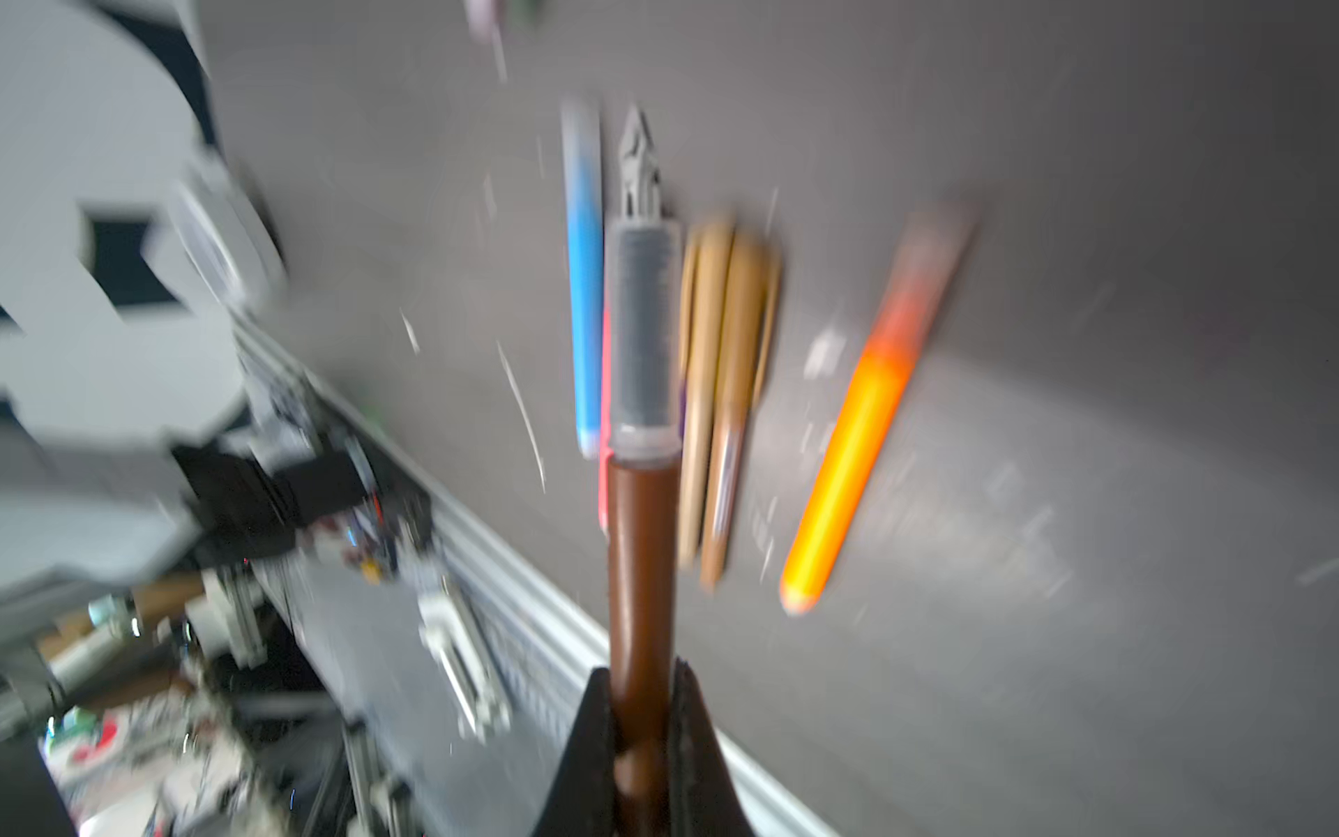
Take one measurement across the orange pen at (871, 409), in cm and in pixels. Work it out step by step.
Real size ≈ 1.5 cm
Edges: (845, 399), (892, 418)
Size in pixels = √((892 − 845)² + (418 − 399)²) = 51 px
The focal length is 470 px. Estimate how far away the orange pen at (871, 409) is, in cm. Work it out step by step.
Depth = focal length × real size ÷ size in pixels = 470 × 1.5 ÷ 51 = 13.8 cm
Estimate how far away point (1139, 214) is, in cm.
11.1
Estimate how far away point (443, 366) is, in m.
0.31
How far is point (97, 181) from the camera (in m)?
0.45
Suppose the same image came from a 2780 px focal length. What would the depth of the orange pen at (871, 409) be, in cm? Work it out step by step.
Depth = focal length × real size ÷ size in pixels = 2780 × 1.5 ÷ 51 = 81.8 cm
